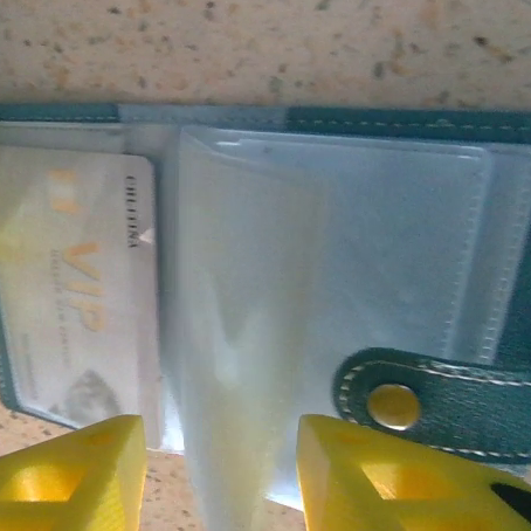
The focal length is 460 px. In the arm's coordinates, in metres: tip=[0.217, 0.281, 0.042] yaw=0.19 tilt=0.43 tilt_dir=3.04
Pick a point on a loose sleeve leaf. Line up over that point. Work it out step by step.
Loose sleeve leaf: pixel (247, 448)
Going straight down, the gripper lands at: (261, 371)
Gap right in the picture ≈ -0.003 m
Gap up in the picture ≈ -0.025 m
Picture right, in the arm's axes = (cos(yaw), sin(yaw)) = (cos(0.19), sin(0.19)) = (0.982, 0.189)
Picture up, in the arm's axes = (-sin(yaw), cos(yaw)) = (-0.189, 0.982)
Move = gap right × picture right + gap up × picture up = -0.003 × (0.982, 0.189) + (-0.025) × (-0.189, 0.982) = (0.002, -0.025) m
Target = tip + move = (0.217, 0.281) + (0.002, -0.025) = (0.219, 0.256) m
Length of the move = √(0.002² + (-0.025)²) = 0.025 m
Already lined up (within 0.02 m)? 0.025 ≥ 0.02, so no
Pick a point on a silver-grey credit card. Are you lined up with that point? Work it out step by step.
Silver-grey credit card: pixel (73, 298)
Going straight down, the gripper lands at: (261, 371)
Gap right in the picture ≈ -0.057 m
Gap up in the picture ≈ 0.011 m
Picture right, in the arm's axes = (cos(yaw), sin(yaw)) = (cos(0.19), sin(0.19)) = (0.982, 0.189)
Picture up, in the arm's axes = (-sin(yaw), cos(yaw)) = (-0.189, 0.982)
Move = gap right × picture right + gap up × picture up = -0.057 × (0.982, 0.189) + 0.011 × (-0.189, 0.982) = (-0.058, 0.000) m
Target = tip + move = (0.217, 0.281) + (-0.058, 0.000) = (0.159, 0.281) m
Length of the move = √((-0.058)² + 0.000²) = 0.058 m
Lined up (within 0.02 m)? 0.058 ≥ 0.02, so no
